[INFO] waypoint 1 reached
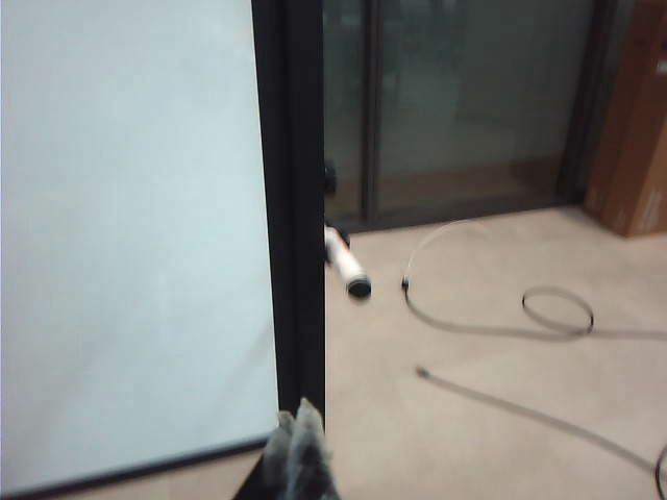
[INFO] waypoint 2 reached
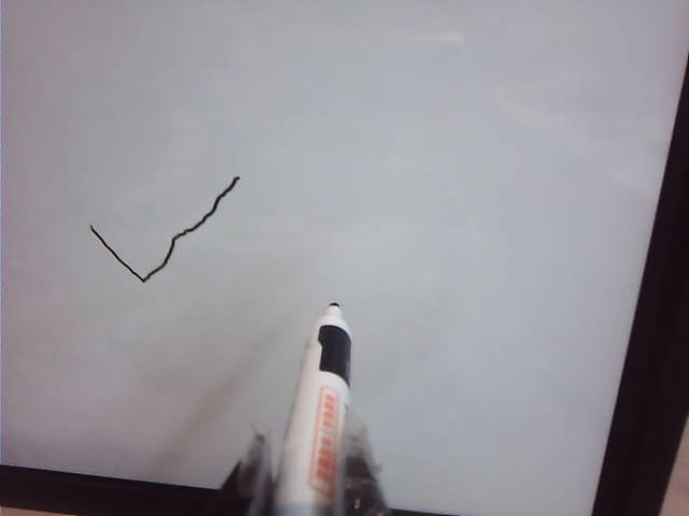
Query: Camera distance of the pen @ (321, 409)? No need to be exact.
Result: Roughly 0.1 m
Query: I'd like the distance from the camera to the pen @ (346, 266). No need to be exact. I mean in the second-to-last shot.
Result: Roughly 0.3 m
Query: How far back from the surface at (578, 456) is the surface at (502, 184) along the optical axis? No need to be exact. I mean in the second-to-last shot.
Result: Roughly 1.1 m
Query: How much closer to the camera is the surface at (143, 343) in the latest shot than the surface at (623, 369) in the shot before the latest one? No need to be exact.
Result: 1.1 m
